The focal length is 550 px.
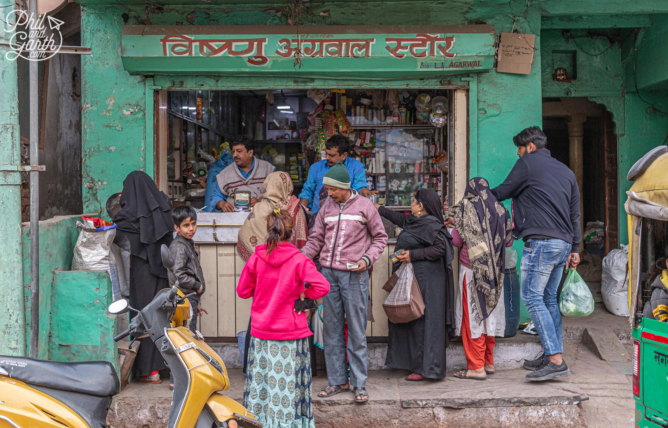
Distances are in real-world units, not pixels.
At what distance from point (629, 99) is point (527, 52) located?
2.27 metres

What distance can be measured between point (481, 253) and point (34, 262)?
344 centimetres

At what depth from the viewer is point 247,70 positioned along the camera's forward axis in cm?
545

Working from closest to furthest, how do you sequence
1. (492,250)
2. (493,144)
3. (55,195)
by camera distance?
(492,250) → (493,144) → (55,195)

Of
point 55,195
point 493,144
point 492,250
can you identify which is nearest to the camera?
point 492,250

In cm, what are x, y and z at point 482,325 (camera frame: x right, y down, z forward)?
(130, 97, 479)

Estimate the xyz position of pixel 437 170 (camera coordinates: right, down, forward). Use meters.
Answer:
(1.36, -0.57, 7.24)

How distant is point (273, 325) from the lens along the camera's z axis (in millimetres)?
3788

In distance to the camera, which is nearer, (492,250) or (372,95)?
(492,250)

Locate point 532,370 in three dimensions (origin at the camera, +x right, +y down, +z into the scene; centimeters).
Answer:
(186, 147, 514)

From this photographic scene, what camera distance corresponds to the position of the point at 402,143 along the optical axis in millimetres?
7364

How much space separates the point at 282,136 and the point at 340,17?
168 inches

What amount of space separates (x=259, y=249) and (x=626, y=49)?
563 centimetres

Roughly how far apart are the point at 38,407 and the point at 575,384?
4130 millimetres

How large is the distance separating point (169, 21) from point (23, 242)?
108 inches

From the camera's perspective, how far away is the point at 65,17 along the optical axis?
22.9 feet

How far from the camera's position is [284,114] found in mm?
9903

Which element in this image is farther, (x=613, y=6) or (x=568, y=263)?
(x=613, y=6)

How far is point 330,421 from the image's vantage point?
4.42 m

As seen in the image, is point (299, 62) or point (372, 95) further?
point (372, 95)

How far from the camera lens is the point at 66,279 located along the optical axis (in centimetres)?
460

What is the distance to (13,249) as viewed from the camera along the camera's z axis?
12.3 feet

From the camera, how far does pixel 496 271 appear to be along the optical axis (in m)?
4.66
